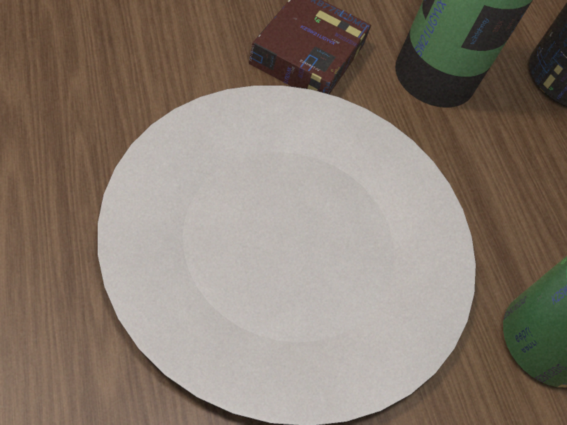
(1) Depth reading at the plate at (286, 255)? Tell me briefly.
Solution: 46.2 cm.
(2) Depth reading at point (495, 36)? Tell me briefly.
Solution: 49.9 cm.
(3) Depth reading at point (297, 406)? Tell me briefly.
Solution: 39.6 cm.
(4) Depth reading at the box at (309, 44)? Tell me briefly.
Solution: 54.3 cm.
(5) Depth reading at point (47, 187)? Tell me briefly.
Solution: 46.1 cm.
